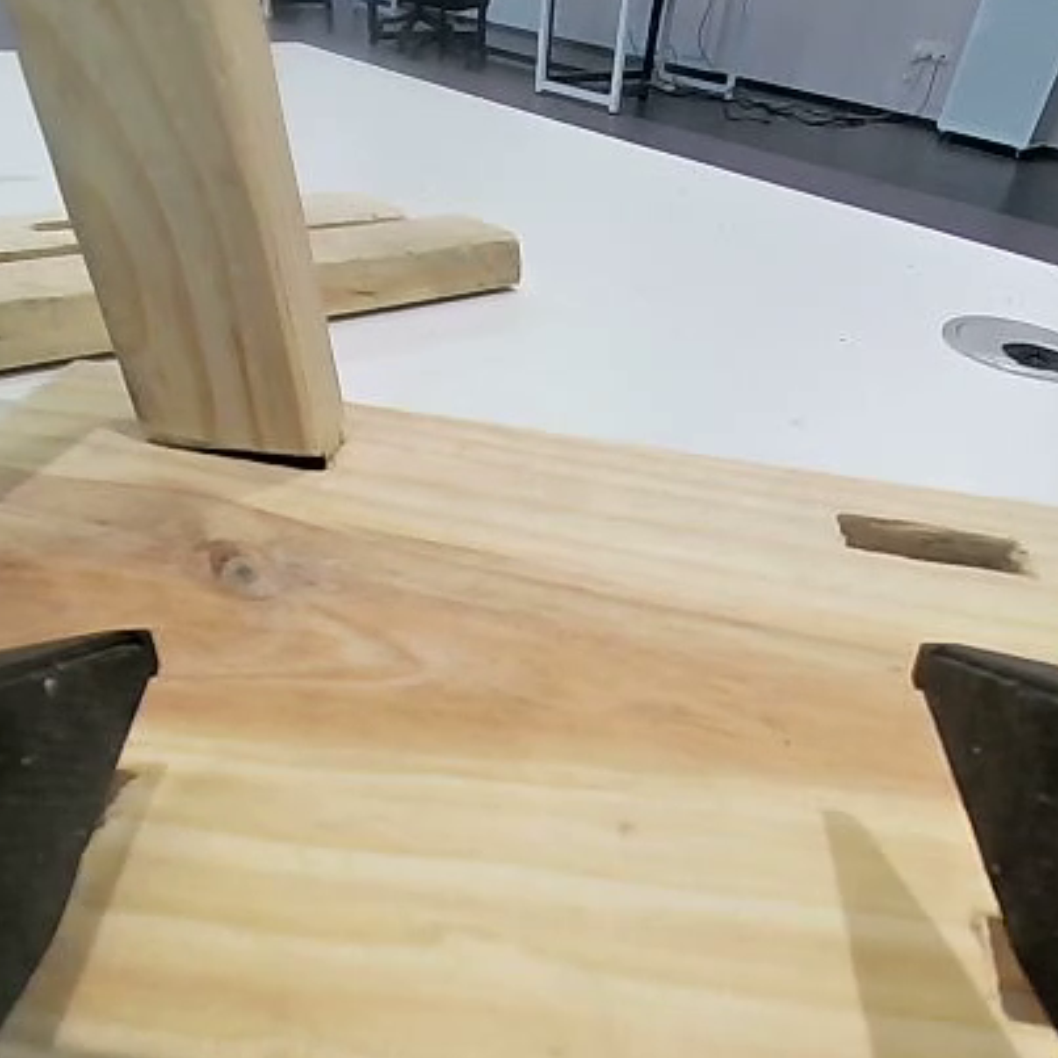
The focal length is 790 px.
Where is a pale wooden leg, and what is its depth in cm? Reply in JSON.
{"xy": [145, 48], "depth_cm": 13.1}
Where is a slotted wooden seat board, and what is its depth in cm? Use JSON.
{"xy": [531, 854], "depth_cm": 10.3}
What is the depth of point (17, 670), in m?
0.075
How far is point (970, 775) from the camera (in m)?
0.084
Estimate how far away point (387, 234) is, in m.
0.282
